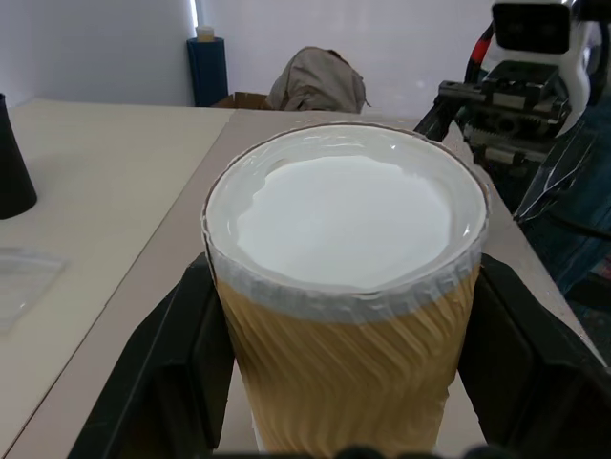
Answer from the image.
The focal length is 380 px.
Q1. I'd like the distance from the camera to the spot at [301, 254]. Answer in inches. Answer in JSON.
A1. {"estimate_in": 2.6}

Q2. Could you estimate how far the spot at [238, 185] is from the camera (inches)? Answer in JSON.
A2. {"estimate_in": 3.2}

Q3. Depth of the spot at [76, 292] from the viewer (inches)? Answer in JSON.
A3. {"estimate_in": 12.8}

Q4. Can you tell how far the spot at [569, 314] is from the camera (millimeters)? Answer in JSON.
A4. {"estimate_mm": 303}

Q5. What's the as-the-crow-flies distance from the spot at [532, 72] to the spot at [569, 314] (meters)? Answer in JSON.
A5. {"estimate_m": 0.199}

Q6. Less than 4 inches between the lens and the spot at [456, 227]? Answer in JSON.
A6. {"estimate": true}

